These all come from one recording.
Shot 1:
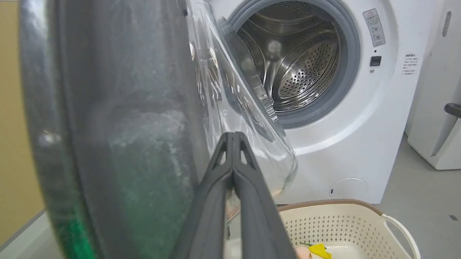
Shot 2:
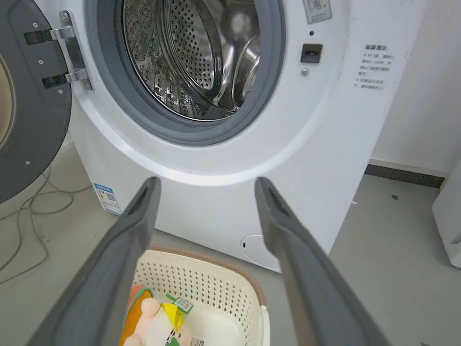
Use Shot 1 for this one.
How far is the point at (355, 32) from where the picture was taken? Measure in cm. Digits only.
42.5
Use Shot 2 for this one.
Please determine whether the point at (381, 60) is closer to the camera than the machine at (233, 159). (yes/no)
yes
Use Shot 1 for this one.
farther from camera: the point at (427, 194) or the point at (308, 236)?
point at (427, 194)
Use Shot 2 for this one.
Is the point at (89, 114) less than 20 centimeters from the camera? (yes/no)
no
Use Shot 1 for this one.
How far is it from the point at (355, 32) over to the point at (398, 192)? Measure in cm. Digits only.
60.3
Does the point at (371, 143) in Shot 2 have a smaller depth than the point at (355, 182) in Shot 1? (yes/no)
yes
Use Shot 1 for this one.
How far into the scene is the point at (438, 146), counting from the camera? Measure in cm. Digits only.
71.1
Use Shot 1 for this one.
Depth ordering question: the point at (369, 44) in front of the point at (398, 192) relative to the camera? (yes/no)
yes
